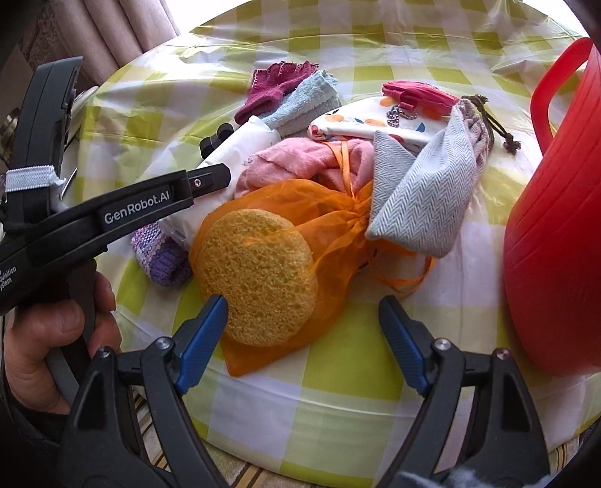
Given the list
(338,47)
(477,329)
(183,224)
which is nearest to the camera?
(477,329)

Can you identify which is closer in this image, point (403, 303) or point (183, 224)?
point (403, 303)

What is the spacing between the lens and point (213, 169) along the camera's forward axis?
0.144 m

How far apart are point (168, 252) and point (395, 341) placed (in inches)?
6.59

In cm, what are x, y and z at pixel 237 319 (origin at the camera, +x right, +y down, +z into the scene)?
(-3.9, 5.1, 12.6)

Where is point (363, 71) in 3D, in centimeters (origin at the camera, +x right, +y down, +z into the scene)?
(8.6, -23.3, 26.5)

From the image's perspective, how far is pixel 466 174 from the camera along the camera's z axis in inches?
3.34

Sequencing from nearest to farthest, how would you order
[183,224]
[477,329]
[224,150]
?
[477,329] → [183,224] → [224,150]

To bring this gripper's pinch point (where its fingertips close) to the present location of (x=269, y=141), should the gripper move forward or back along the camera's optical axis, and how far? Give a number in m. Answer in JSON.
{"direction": "forward", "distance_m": 0.074}

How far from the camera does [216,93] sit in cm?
28.6

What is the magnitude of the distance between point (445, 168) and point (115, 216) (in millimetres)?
140

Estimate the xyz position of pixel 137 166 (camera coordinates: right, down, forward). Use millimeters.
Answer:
(-240, -98, 261)

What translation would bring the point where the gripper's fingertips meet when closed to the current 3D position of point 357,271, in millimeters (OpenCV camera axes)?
(31, -13, 7)

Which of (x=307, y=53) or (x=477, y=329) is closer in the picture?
(x=477, y=329)

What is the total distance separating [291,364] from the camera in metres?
0.121

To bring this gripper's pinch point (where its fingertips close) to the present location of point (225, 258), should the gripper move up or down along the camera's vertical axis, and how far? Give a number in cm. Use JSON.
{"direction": "up", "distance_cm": 2.2}

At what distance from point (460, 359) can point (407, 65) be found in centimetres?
36.3

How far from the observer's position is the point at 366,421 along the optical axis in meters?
0.091

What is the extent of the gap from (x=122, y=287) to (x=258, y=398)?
200mm

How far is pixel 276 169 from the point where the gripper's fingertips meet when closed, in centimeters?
7.7

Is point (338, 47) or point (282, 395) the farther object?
point (338, 47)

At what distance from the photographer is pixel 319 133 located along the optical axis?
14.0 cm

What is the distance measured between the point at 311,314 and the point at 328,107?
0.180 meters

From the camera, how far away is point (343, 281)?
11.5 centimetres

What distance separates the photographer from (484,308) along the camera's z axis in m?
0.099

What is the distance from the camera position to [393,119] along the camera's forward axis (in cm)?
15.3

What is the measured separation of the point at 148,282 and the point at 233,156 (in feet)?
0.487
